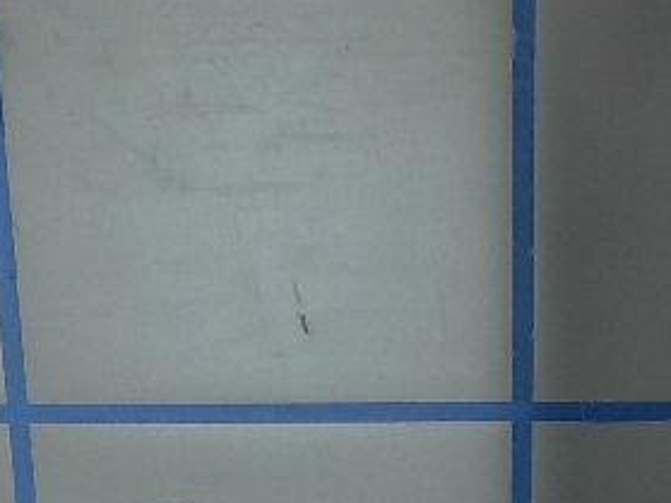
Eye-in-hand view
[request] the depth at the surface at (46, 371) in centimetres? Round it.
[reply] ~55 cm
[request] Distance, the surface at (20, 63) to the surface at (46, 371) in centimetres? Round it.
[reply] ~15 cm
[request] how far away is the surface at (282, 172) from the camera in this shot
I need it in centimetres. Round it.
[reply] ~51 cm
